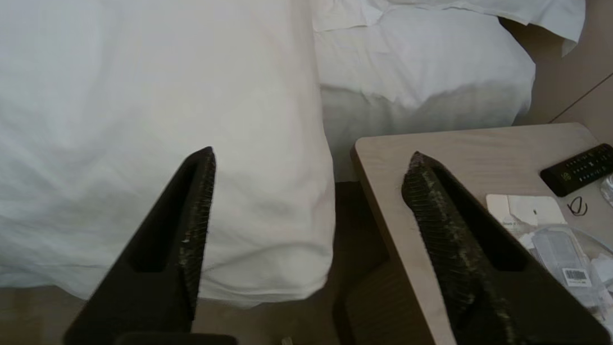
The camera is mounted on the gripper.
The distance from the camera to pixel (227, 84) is 0.313 m.
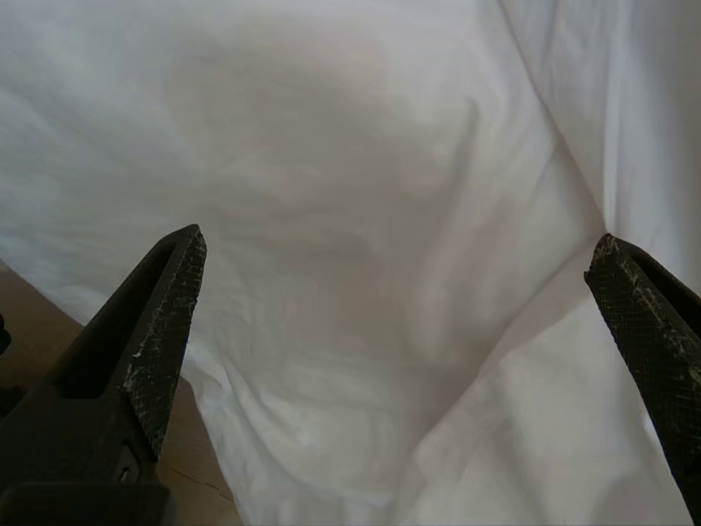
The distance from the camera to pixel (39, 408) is 0.073 m.
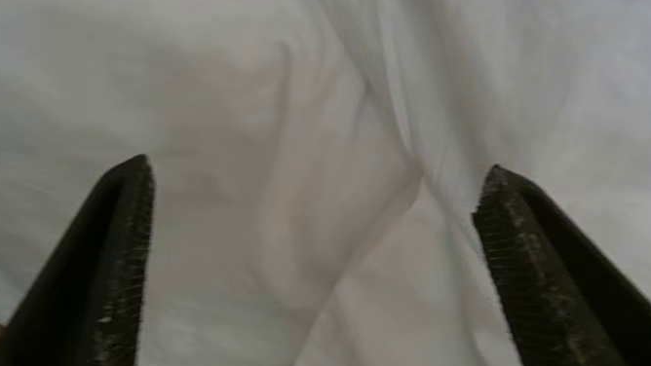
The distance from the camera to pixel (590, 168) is 0.199 m.
